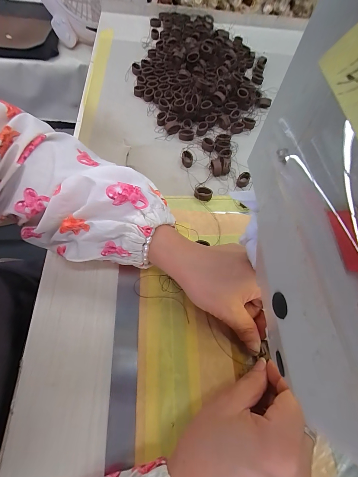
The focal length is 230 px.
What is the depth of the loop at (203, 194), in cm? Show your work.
Edges: (193, 193), (212, 193)
Physical size ~ 2.3 cm
Size in pixels = 212 - 193 = 19 px
Depth = focal length * physical size / size in pixels = 230 * 2.3 / 19 = 27.8 cm
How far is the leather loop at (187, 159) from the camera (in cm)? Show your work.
Edges: (186, 150), (188, 168)
Physical size ~ 2.4 cm
Size in pixels = sqrt((188 - 186)**2 + (168 - 150)**2) = 18 px
Depth = focal length * physical size / size in pixels = 230 * 2.4 / 18 = 30.7 cm
